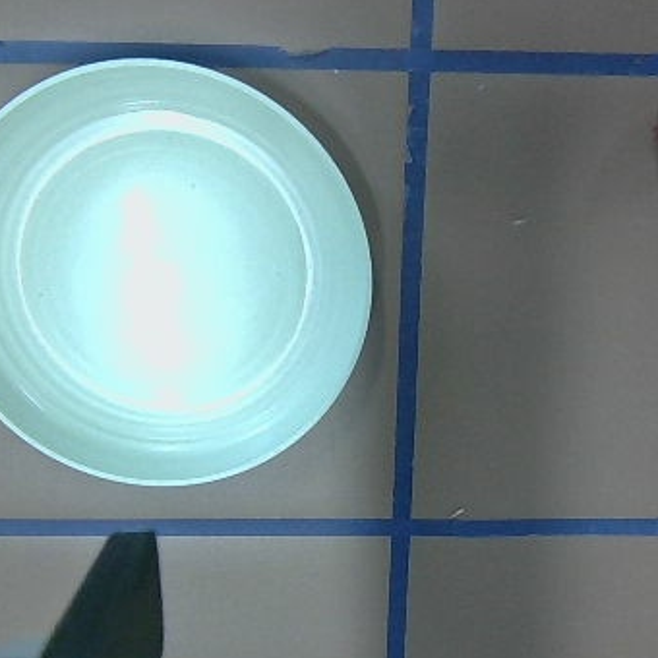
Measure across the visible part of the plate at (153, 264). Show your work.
Physical size ≈ 19.6 cm
Edges: (151, 60), (151, 484)
Apparent size = 484 - 60 = 424 px
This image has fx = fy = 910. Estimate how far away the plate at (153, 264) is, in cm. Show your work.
Depth = focal length × physical size / apparent size = 910 × 19.6 / 424 = 42.1 cm
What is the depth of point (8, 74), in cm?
40.3
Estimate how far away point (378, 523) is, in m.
0.474
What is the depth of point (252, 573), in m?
0.480
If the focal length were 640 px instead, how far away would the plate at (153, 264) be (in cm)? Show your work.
Depth = focal length × physical size / apparent size = 640 × 19.6 / 424 = 29.6 cm
